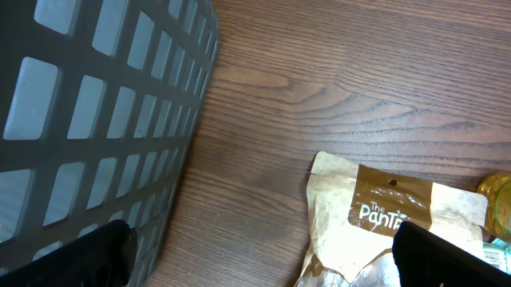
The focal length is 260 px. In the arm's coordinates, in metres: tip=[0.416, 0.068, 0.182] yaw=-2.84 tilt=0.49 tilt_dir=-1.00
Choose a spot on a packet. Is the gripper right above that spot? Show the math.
Packet: at (362, 199)
Where the gripper would land: (279, 178)
Gap right in the image ≈ 0.079 m
Gap up in the image ≈ -0.015 m
Image right, in the arm's axes = (cos(yaw), sin(yaw)) = (cos(-2.84), sin(-2.84)) = (-0.955, -0.297)
Image up, in the arm's axes = (-sin(yaw), cos(yaw)) = (0.297, -0.955)
Move = gap right × image right + gap up × image up = 0.079 × (-0.955, -0.297) + (-0.015) × (0.297, -0.955) = (-0.080, -0.009) m
Target = tip + move = (0.416, 0.068) + (-0.080, -0.009) = (0.336, 0.059) m
Distance to move = √((-0.080)² + (-0.009)²) = 0.081 m
Lined up (within 0.02 m)? 0.081 ≥ 0.02, so no
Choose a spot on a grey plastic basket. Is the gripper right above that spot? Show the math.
Grey plastic basket: at (108, 60)
Where the gripper would land: (279, 178)
Gap right in the image ≈ -0.074 m
Gap up in the image ≈ 0.074 m
Image right, in the arm's axes = (cos(yaw), sin(yaw)) = (cos(-2.84), sin(-2.84)) = (-0.955, -0.297)
Image up, in the arm's axes = (-sin(yaw), cos(yaw)) = (0.297, -0.955)
Move = gap right × image right + gap up × image up = -0.074 × (-0.955, -0.297) + 0.074 × (0.297, -0.955) = (0.093, -0.049) m
Target = tip + move = (0.416, 0.068) + (0.093, -0.049) = (0.509, 0.019) m
Distance to move = √(0.093² + (-0.049)²) = 0.105 m
Lined up (within 0.02 m)? 0.105 ≥ 0.02, so no
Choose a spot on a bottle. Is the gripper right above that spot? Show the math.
Bottle: at (493, 187)
Where the gripper would land: (279, 178)
Gap right in the image ≈ 0.193 m
Gap up in the image ≈ -0.001 m
Image right, in the arm's axes = (cos(yaw), sin(yaw)) = (cos(-2.84), sin(-2.84)) = (-0.955, -0.297)
Image up, in the arm's axes = (-sin(yaw), cos(yaw)) = (0.297, -0.955)
Move = gap right × image right + gap up × image up = 0.193 × (-0.955, -0.297) + (-0.001) × (0.297, -0.955) = (-0.185, -0.056) m
Target = tip + move = (0.416, 0.068) + (-0.185, -0.056) = (0.231, 0.012) m
Distance to move = √((-0.185)² + (-0.056)²) = 0.193 m
Lined up (within 0.02 m)? 0.193 ≥ 0.02, so no
